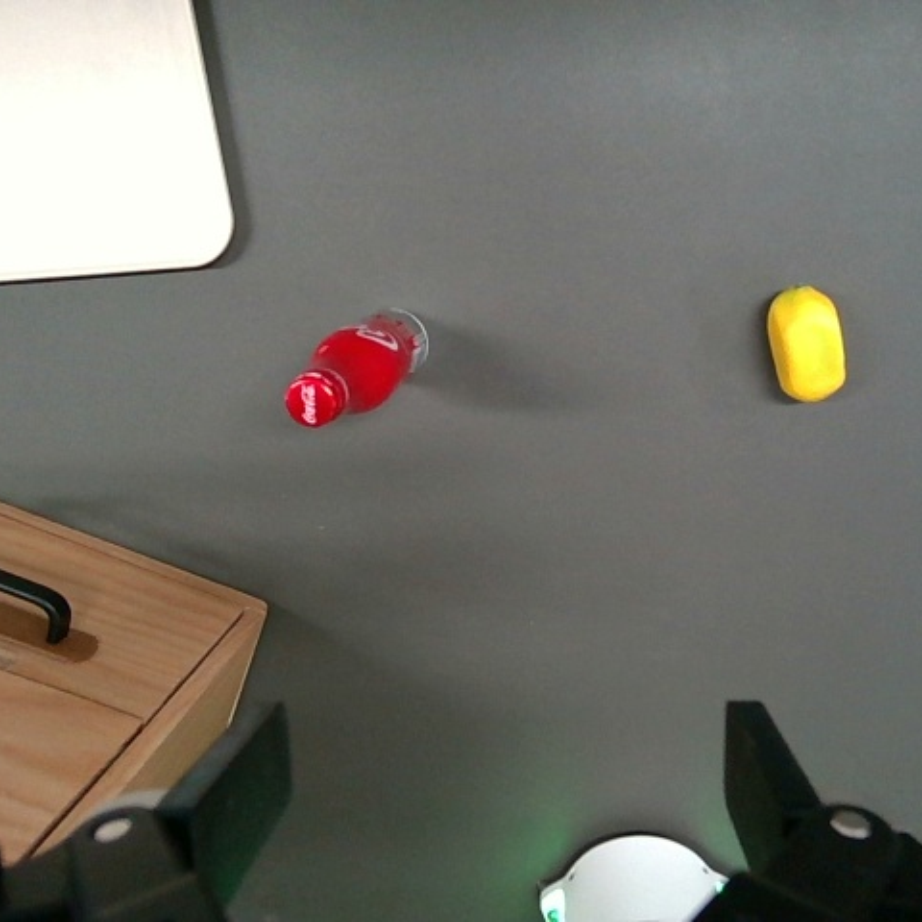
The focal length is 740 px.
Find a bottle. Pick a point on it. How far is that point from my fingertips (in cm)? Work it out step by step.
Where the fingertips would meet: pixel (498, 716), depth ≈ 15.5 cm
Bottle: pixel (358, 365), depth ≈ 41.6 cm
Forward = object depth − fingertip depth = 41.6 − 15.5 = 26.1 cm
Right of the fingertips ≈ -9.5 cm
Down from the fingertips ≈ -10.7 cm
Total distance = √(forward² + right² + down²) = √(26.1² + (-9.5)² + (-10.7)²) = 29.8 cm
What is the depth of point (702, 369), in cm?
55.0
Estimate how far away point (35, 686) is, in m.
0.45
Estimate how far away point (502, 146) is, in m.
0.50
